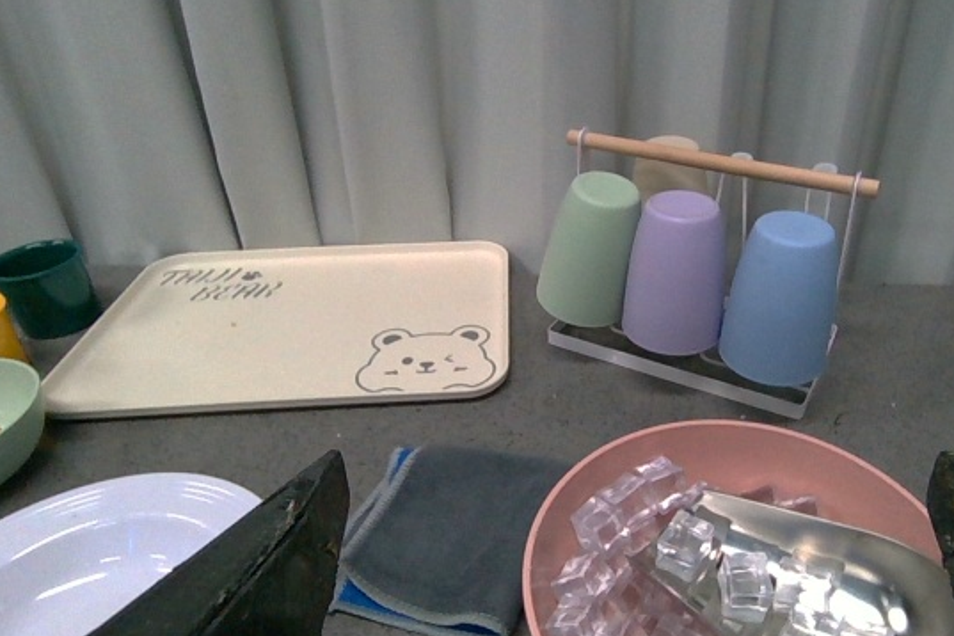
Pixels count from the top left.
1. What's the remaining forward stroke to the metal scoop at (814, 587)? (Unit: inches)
The metal scoop at (814, 587) is 5.3 in ahead.
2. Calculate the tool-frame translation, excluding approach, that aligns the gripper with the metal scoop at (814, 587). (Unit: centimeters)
Move the gripper 10.3 cm right and 19.5 cm down.
